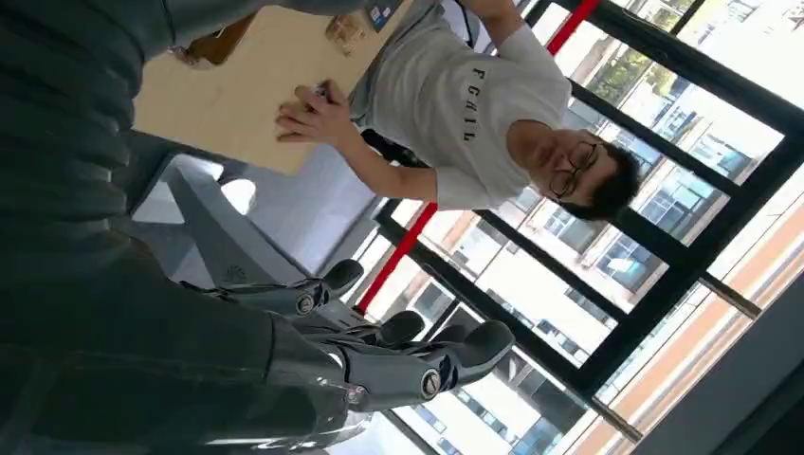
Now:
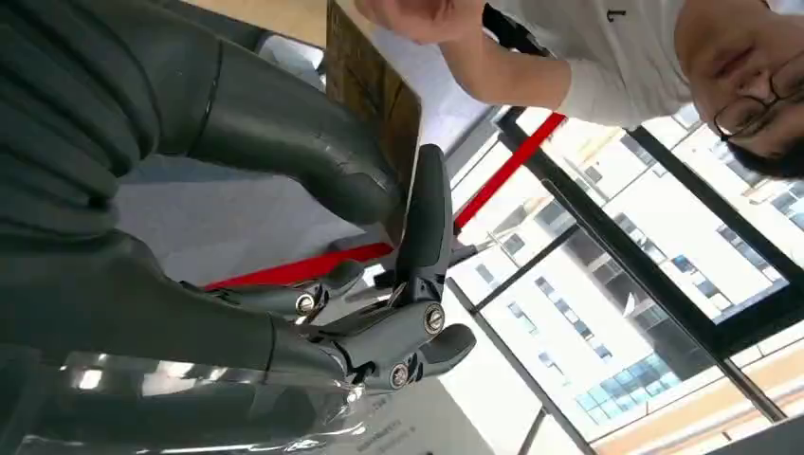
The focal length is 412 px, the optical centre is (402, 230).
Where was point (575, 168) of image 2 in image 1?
[445, 252]
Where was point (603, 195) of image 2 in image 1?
[472, 273]
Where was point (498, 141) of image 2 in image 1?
[378, 234]
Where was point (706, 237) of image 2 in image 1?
[559, 300]
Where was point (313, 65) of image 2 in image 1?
[215, 178]
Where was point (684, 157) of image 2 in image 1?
[527, 235]
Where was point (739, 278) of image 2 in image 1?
[588, 331]
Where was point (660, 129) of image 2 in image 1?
[506, 214]
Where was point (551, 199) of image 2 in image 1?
[430, 281]
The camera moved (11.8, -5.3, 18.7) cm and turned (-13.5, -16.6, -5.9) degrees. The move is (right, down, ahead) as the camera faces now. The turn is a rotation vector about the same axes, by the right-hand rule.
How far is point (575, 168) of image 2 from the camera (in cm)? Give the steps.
Match in image 1: (445, 252)
Lens distortion: small
Without the rotation = (445, 252) rotated by (13.5, 16.6, 5.9) degrees = (578, 163)
Shift in y = 163 - 168 = -5 px, too small to triangulate
Estimated depth ~ 326.0 cm
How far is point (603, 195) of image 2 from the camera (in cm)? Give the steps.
Match in image 1: (472, 273)
Lens distortion: small
Without the rotation = (472, 273) rotated by (13.5, 16.6, 5.9) degrees = (605, 189)
Shift in y = 189 - 195 = -6 px, too small to triangulate
Estimated depth ~ 316.7 cm
